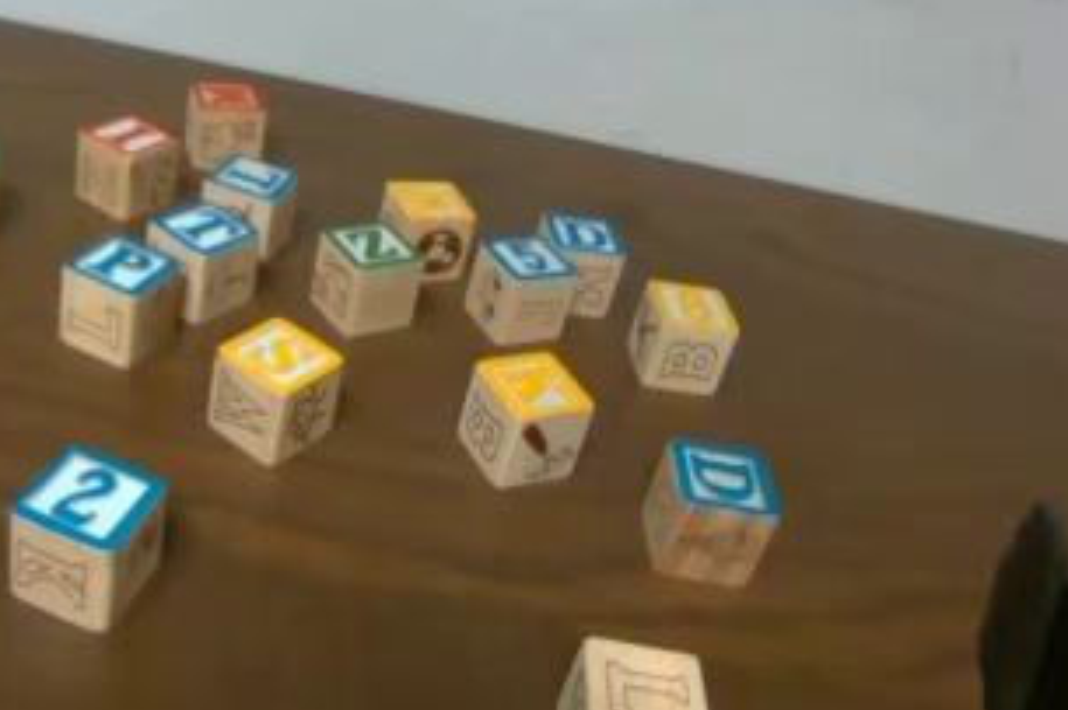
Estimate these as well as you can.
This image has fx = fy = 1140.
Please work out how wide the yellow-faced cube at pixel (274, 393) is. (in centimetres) 4.3
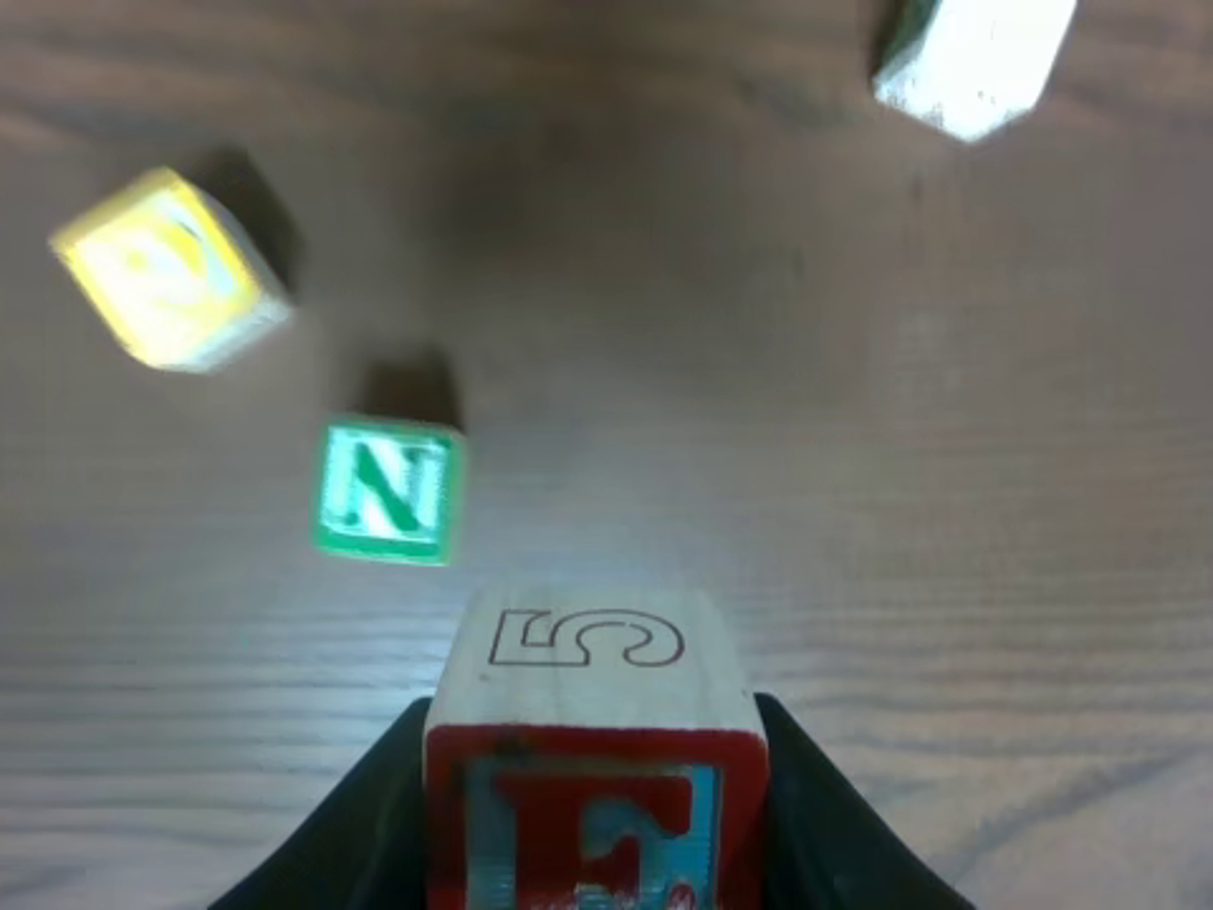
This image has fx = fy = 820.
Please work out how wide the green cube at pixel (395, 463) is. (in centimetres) 3.1
